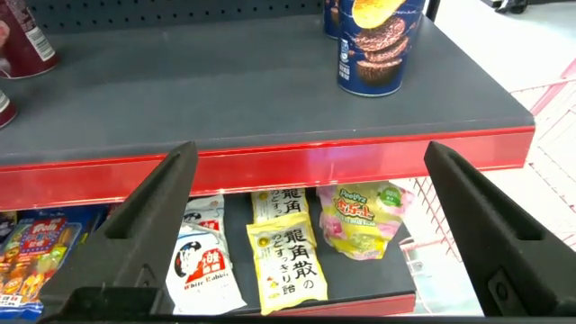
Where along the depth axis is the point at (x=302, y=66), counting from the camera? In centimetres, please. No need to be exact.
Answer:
33
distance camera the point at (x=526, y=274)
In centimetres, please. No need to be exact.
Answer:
7
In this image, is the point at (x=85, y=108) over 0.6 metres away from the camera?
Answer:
no
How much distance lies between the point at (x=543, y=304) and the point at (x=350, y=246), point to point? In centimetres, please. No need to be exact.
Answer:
52
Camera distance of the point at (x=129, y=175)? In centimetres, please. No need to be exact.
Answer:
24
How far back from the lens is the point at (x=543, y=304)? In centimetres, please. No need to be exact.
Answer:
7
